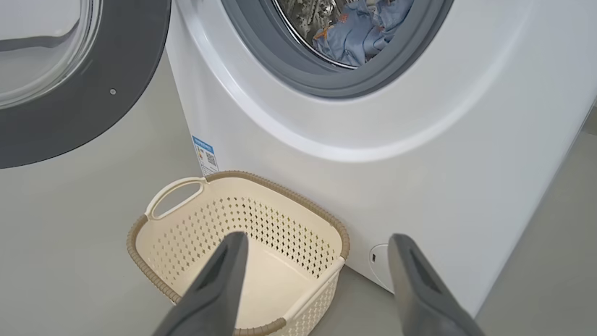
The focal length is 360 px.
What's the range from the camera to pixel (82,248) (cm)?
66.3 centimetres
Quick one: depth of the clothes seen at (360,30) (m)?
0.515 metres
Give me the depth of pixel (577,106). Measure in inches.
10.2 inches
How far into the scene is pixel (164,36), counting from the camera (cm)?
50.0 centimetres
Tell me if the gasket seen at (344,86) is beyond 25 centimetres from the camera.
Yes
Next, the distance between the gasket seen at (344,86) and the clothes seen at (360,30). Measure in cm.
13.6 centimetres
